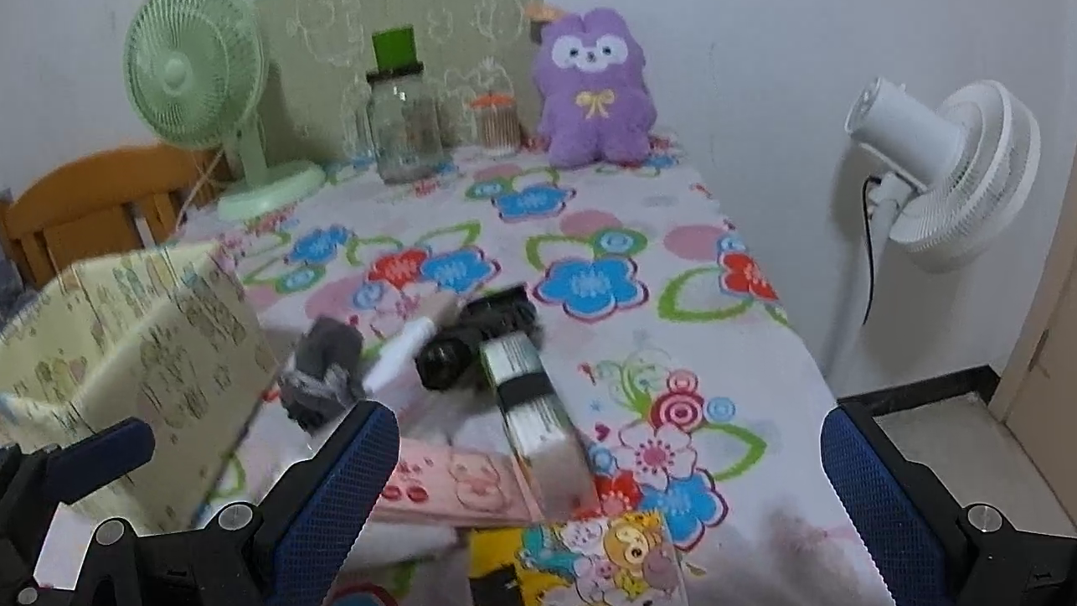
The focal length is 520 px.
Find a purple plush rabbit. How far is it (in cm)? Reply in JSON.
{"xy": [587, 65], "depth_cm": 57.3}
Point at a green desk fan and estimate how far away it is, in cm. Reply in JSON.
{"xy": [196, 65], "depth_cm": 40.5}
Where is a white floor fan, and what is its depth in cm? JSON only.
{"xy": [964, 160], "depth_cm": 53.6}
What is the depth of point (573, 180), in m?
0.552
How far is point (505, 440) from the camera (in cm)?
24.4
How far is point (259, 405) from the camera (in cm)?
26.2
